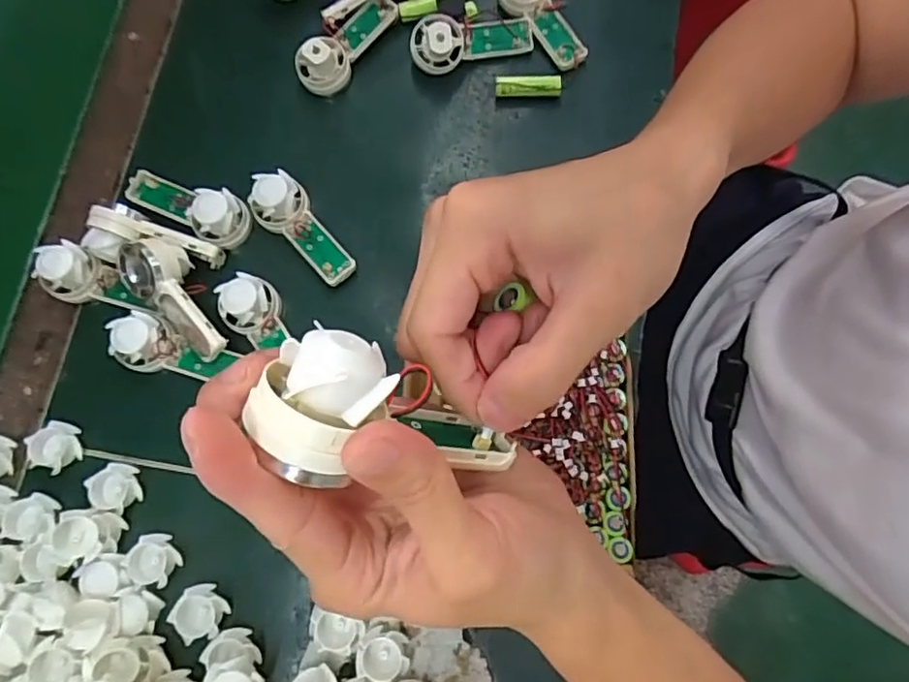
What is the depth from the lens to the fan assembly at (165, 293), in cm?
41.3
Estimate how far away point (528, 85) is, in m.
0.457
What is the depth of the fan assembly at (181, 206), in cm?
43.7
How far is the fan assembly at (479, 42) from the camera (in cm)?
46.2
